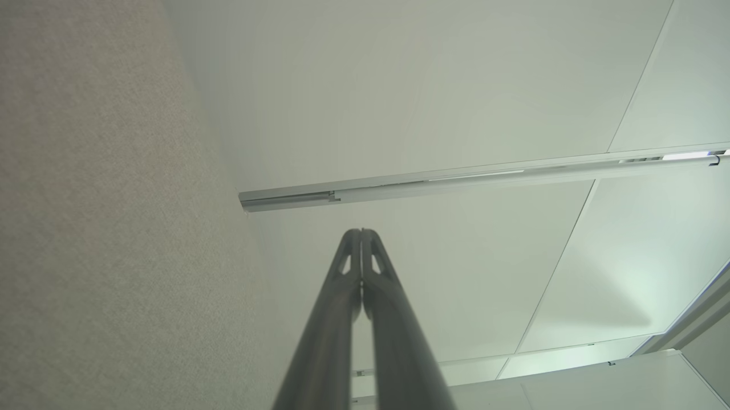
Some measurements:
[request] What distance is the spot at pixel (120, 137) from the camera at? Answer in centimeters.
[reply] Approximately 18.9 cm
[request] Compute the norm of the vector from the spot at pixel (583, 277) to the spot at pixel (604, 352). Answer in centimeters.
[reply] Approximately 73.1 cm
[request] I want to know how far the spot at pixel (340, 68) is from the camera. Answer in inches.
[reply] Approximately 22.9 in
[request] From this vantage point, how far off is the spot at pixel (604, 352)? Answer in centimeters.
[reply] Approximately 144.8 cm
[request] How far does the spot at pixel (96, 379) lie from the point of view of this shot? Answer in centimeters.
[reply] Approximately 15.1 cm
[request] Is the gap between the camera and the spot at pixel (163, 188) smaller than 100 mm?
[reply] No
